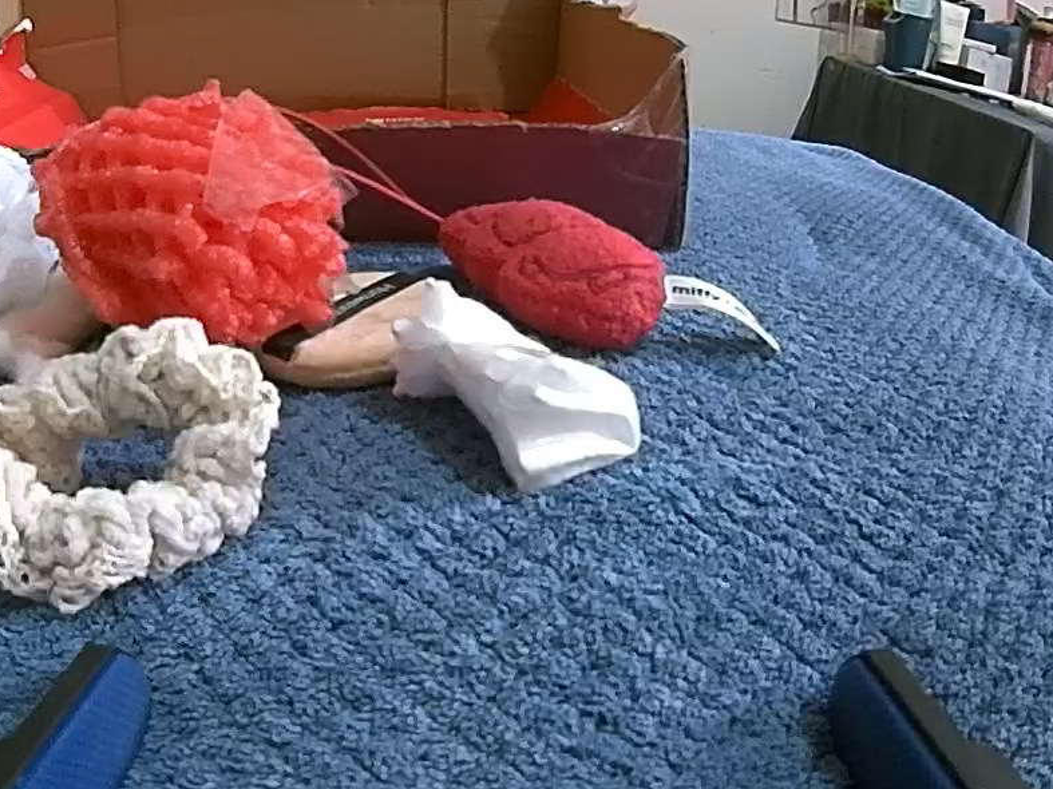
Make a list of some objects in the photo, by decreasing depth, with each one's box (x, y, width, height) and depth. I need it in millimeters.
- red mesh bath sponge: [439, 199, 227, 150]; 192 mm
- white crumpled tissue: [393, 279, 248, 213]; 146 mm
- red mesh bath sponge: [35, 83, 309, 262]; 141 mm

